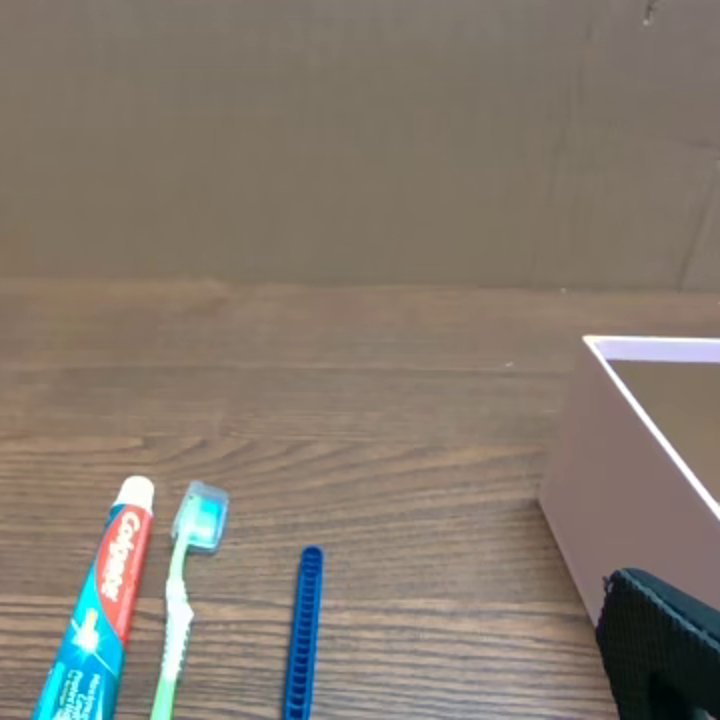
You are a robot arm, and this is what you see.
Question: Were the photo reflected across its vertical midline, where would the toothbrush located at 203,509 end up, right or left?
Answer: Right

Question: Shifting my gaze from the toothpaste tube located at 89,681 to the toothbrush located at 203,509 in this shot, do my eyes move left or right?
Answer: Right

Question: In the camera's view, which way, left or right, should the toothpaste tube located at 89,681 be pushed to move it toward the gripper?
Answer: Right

